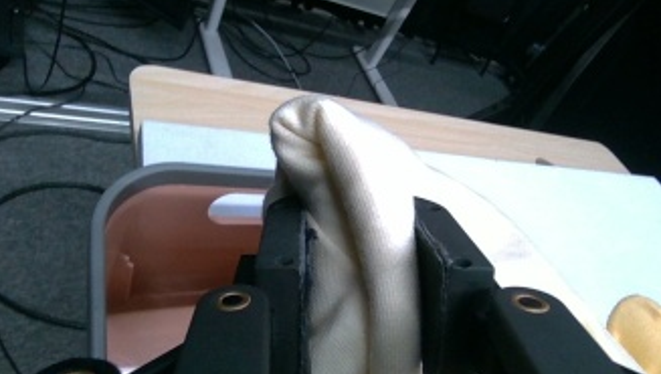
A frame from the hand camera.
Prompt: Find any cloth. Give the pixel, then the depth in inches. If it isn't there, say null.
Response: [356, 215], 3.5 in

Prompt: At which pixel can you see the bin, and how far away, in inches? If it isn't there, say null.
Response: [158, 255], 9.0 in

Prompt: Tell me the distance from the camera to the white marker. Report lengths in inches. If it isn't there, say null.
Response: null

